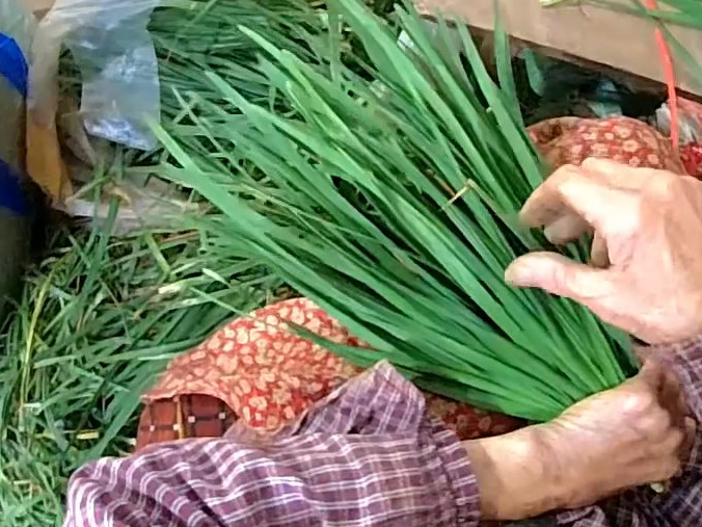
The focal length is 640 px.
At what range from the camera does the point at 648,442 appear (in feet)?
1.12

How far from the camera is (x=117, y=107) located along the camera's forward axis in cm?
64.6

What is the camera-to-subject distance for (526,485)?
34.2cm

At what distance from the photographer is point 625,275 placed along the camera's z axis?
0.28m

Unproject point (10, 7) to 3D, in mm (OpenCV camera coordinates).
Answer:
(-416, -300, 651)

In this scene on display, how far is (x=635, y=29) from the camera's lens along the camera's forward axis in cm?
45.7

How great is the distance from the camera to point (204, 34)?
0.64 m

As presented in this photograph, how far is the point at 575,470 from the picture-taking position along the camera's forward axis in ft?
1.14

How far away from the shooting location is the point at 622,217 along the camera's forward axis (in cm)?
27.1

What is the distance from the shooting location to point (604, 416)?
349mm
